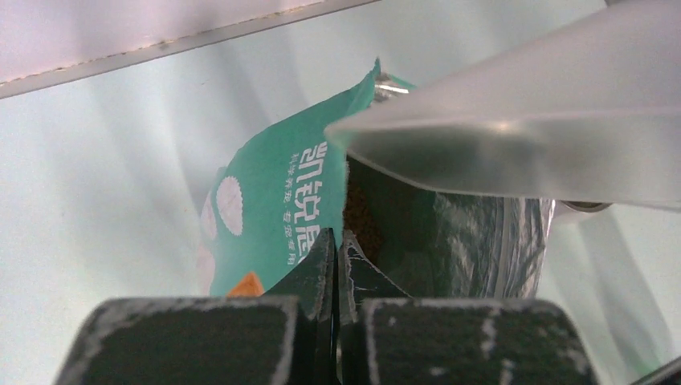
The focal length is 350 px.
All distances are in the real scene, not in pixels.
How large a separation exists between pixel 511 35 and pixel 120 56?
62.0 cm

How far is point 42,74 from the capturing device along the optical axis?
47.0 cm

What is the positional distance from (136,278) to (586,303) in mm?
660

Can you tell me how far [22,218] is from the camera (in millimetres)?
438

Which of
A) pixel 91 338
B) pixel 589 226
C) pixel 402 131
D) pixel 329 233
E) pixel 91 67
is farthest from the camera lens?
pixel 589 226

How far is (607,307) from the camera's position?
540 millimetres

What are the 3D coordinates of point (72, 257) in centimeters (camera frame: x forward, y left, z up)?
(44.0, 34.8, -8.2)

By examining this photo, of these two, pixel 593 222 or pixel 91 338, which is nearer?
pixel 91 338

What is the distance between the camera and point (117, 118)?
18.59 inches

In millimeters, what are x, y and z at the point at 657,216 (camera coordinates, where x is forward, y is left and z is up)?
(576, -530, -40)

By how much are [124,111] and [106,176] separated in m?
0.093

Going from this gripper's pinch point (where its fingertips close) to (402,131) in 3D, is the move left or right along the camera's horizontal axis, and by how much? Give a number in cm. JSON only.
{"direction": "right", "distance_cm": 2.1}

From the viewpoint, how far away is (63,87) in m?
0.468

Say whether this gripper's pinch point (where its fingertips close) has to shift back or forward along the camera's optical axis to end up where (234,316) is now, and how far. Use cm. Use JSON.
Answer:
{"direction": "back", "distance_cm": 11.7}

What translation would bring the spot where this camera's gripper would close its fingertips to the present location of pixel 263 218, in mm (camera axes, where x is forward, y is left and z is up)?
(30, 39, 5)

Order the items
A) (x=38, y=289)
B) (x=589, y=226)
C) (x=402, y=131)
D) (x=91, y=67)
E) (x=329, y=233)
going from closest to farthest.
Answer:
(x=402, y=131)
(x=329, y=233)
(x=38, y=289)
(x=91, y=67)
(x=589, y=226)

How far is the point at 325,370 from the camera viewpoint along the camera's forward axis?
0.063 metres

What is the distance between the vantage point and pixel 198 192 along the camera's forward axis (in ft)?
1.553

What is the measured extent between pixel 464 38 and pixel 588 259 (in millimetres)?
411

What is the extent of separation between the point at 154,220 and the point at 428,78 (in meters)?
0.456

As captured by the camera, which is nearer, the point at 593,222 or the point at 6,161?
the point at 6,161

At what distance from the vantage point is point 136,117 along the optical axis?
0.476 m

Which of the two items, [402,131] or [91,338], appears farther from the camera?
[402,131]

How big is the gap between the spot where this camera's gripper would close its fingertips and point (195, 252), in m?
0.374

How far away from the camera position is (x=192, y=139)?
48.3 centimetres

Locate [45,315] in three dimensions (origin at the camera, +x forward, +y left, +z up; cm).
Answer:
(42.6, 37.1, -15.2)

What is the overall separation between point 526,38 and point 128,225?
68.9 centimetres
